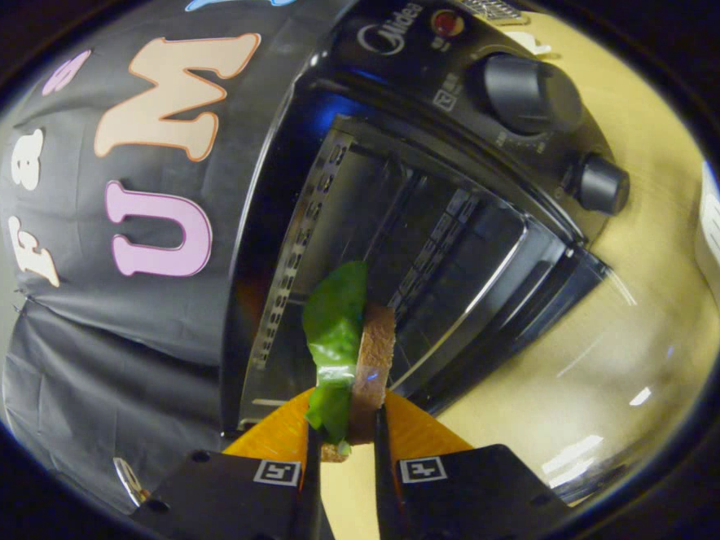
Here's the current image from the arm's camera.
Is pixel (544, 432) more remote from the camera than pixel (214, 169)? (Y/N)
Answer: N
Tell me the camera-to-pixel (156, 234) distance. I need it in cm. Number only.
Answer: 52
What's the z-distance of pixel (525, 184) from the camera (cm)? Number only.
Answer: 9
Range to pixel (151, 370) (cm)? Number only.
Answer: 67
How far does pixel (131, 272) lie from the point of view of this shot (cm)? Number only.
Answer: 55
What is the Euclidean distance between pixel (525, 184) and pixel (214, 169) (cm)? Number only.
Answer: 57
